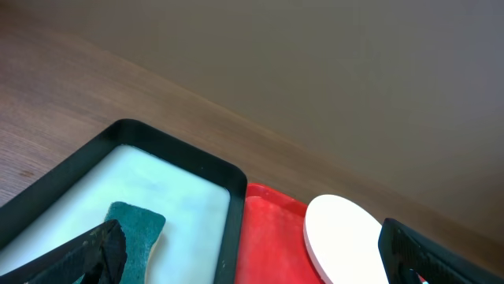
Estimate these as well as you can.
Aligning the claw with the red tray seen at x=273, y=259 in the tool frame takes 3 centimetres right and 20 centimetres down.
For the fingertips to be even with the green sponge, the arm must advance 11 centimetres.
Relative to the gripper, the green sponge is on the left.
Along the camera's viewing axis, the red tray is 32 centimetres out.
